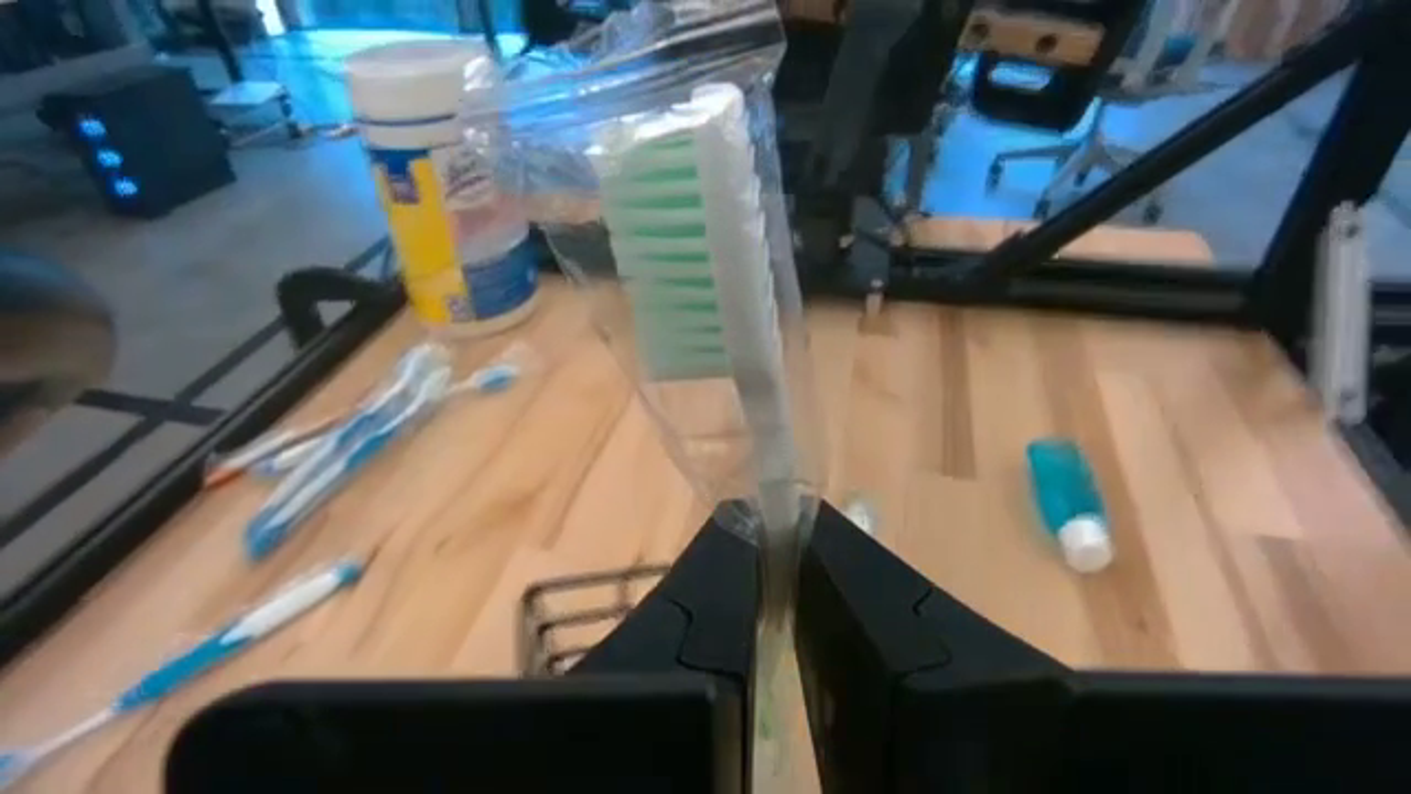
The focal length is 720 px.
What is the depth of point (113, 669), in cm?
36.0
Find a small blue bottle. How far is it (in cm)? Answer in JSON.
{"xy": [1061, 475], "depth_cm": 41.7}
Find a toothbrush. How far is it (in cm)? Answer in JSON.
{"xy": [305, 594], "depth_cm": 38.6}
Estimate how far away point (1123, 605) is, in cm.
37.1
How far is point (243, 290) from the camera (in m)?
2.456
